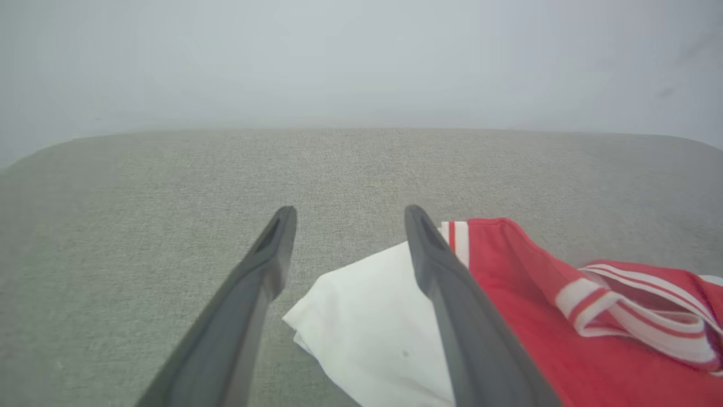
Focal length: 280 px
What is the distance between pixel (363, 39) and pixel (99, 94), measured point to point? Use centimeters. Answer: Taking depth into account, pixel (363, 39) and pixel (99, 94) are 43.6 centimeters apart.
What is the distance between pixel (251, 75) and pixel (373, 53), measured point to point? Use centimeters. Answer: Taking depth into account, pixel (251, 75) and pixel (373, 53) are 20.0 centimeters apart.
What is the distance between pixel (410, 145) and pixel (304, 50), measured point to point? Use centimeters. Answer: Taking depth into account, pixel (410, 145) and pixel (304, 50) are 23.7 centimeters apart.
